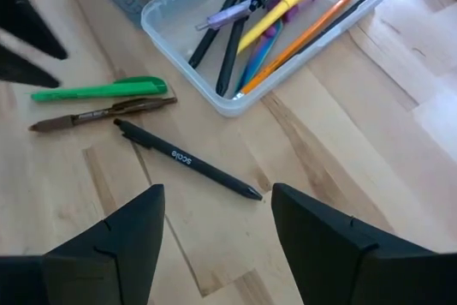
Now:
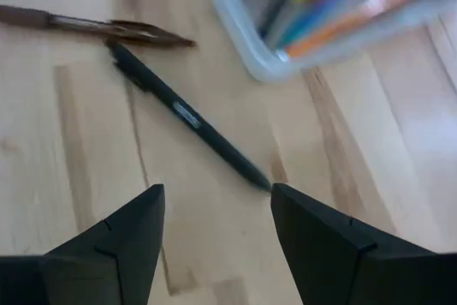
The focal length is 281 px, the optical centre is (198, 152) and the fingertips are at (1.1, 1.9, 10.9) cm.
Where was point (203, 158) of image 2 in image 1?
[202, 186]
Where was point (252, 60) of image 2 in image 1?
[218, 106]
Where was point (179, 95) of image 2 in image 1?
[173, 144]
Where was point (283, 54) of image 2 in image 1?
[239, 94]
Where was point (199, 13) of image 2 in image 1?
[175, 81]
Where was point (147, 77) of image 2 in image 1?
[148, 138]
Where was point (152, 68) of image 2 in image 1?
[150, 130]
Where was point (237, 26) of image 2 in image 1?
[201, 88]
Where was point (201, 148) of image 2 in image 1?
[198, 178]
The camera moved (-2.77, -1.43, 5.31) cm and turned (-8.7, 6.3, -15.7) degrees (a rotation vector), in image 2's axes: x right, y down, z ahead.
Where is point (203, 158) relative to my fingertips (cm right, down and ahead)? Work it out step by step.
Match in image 1: (202, 186)
Lens distortion: small
Without the rotation = (202, 186) rotated by (8.7, -6.3, 15.7) degrees = (168, 139)
Disparity in x = 168 − 203 = -35 px
Pixels from centre = 168 − 198 = -30 px
Depth = (focal length × move right − pixels from centre × move ahead) ÷ disparity = (281 × (-2.77) − (-30) × 5.31) ÷ (-35) = (-778.37 − (-159.3)) ÷ (-35) = -619.07 ÷ (-35) = 17.7 cm
Right of the camera = (x − centre x) × depth ÷ focal length = (203 − 198) × 17.7 ÷ 281 = 0.3 cm
Down from the camera = (y − centre y) × depth ÷ focal length = (158 − 152) × 17.7 ÷ 281 = 0.4 cm
Offset = (right, down, depth) − fingertips = (0.3, 0.4, 17.7) − (1.1, 1.9, 10.9) = (-0.8, -1.5, 6.8) cm
Between the fingers? no
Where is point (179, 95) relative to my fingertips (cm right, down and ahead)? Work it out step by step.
Match in image 1: (173, 144)
Lens distortion: small
Without the rotation = (173, 144) rotated by (8.7, -6.3, 15.7) degrees = (150, 90)
Disparity in x = 150 − 179 = -29 px
Pixels from centre = 150 − 198 = -48 px
Depth = (focal length × move right − pixels from centre × move ahead) ÷ disparity = (281 × (-2.77) − (-48) × 5.31) ÷ (-29) = (-778.37 − (-254.88)) ÷ (-29) = -523.49 ÷ (-29) = 18.1 cm
Right of the camera = (x − centre x) × depth ÷ focal length = (179 − 198) × 18.1 ÷ 281 = -1.2 cm
Down from the camera = (y − centre y) × depth ÷ focal length = (95 − 152) × 18.1 ÷ 281 = -3.7 cm
Offset = (right, down, depth) − fingertips = (-1.2, -3.7, 18.1) − (1.1, 1.9, 10.9) = (-2.3, -5.6, 7.2) cm
Between the fingers? no
